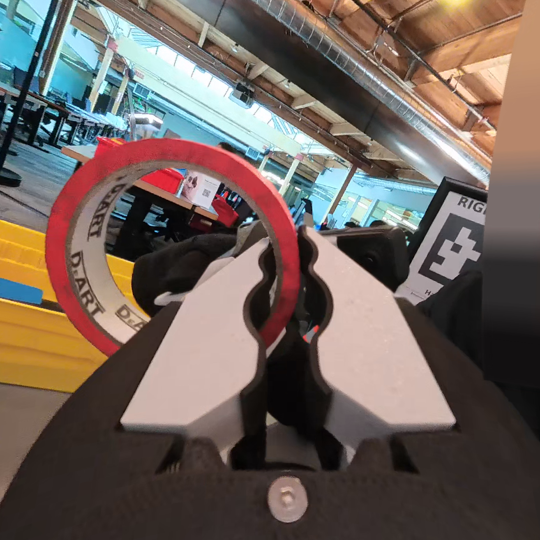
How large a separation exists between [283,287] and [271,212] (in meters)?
0.029

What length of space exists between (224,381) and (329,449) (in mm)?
461

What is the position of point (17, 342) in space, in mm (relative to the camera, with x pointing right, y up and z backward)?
(-251, -74, -348)

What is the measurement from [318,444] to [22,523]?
495 mm

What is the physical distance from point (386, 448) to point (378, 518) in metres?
0.013

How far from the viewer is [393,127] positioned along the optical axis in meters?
4.603

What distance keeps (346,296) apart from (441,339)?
0.027 m

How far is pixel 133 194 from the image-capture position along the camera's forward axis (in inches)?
67.27

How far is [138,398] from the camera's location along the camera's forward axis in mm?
70

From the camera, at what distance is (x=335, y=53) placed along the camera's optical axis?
361.3cm

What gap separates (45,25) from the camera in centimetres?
289.1

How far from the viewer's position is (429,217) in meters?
0.734

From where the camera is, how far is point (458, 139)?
14.685 ft

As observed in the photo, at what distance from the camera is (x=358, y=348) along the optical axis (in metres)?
0.078

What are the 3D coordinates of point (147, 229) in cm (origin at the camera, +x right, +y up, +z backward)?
(-108.2, 35.6, -303.9)

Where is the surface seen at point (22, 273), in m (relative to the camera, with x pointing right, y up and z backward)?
(-0.357, -0.007, -0.505)

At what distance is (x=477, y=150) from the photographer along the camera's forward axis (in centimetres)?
466.8

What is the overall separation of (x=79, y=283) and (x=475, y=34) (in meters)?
4.581
